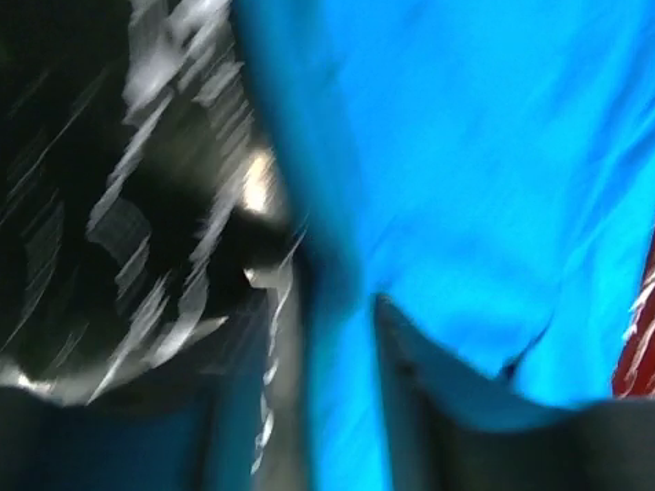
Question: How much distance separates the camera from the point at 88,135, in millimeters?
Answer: approx. 108 millimeters

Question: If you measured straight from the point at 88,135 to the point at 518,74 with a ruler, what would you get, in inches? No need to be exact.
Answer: approx. 5 inches

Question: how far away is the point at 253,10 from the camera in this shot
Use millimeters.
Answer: approx. 118 millimeters

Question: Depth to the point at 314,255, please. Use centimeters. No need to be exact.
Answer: approx. 16 centimeters

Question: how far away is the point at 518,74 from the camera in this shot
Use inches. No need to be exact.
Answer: approx. 7 inches

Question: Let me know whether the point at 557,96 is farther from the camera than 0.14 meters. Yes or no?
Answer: yes

